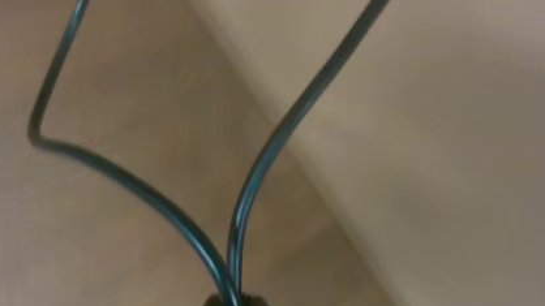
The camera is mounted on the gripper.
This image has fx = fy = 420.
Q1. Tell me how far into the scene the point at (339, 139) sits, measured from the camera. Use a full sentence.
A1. Measured from the camera, the point at (339, 139) is 0.309 m away.

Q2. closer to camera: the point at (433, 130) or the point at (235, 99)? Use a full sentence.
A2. Of the point at (235, 99) and the point at (433, 130), the one nearer the lens is the point at (433, 130).

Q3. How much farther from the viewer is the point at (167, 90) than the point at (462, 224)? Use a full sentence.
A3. Relative to the camera, the point at (167, 90) is deeper than the point at (462, 224) by 0.045 m.

